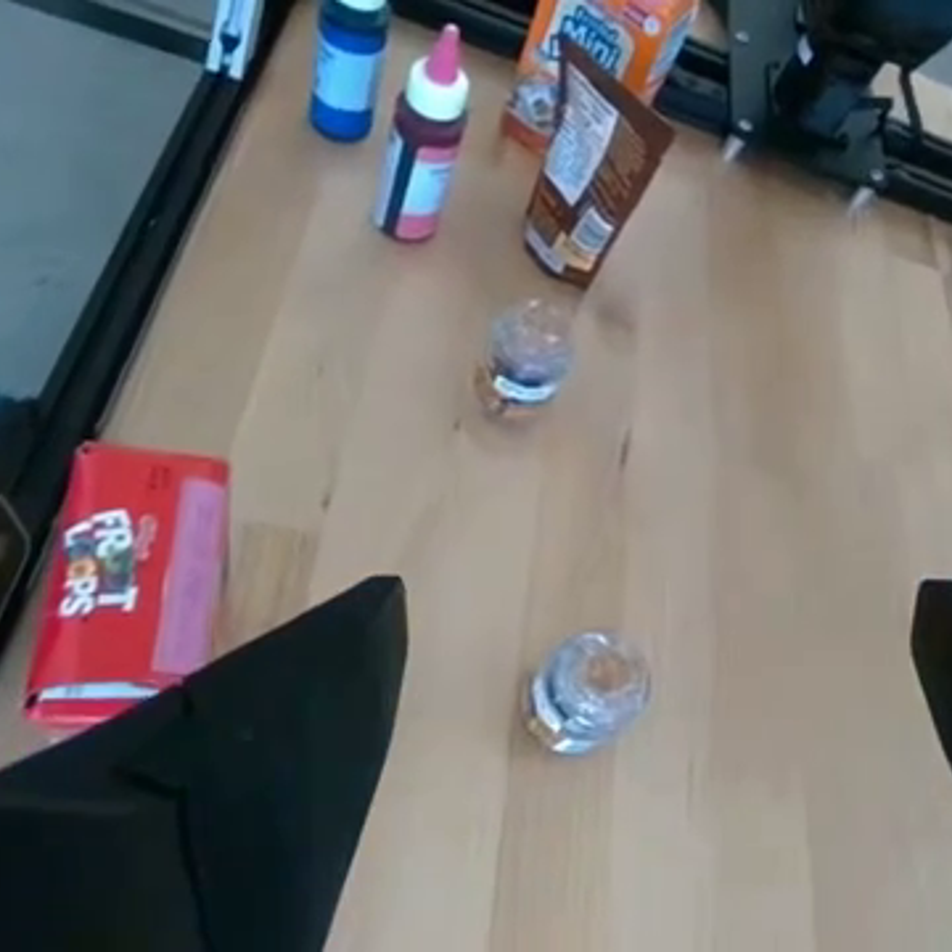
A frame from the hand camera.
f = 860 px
pointing line of jaws within 4 cm of the brown packet
Yes or no?
no
My fingers vs the red cereal box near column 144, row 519: how far apart, left to right? Tell me briefly.
12.8 cm left, more or less.
How much farther forward along the approach axis is the brown packet than the fingertips? Tell me briefly.
Around 35.6 cm forward.
How far ahead of your fingertips is the red cereal box, counting only the way the gripper faces? Tell me briefly.
11.1 cm from the fingertips.
